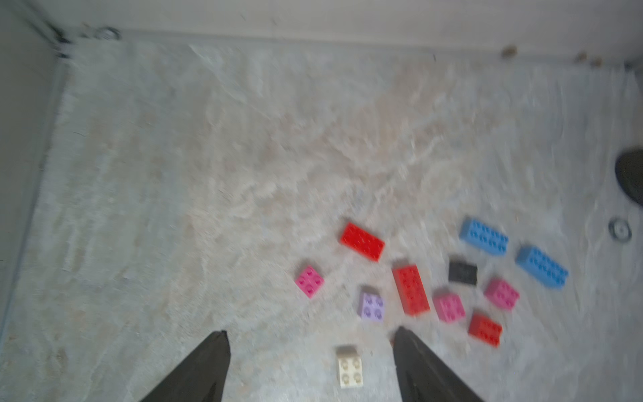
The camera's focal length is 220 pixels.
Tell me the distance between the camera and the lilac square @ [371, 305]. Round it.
About 13 inches
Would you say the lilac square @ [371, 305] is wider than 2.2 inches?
No
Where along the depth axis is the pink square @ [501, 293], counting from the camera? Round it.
About 13 inches
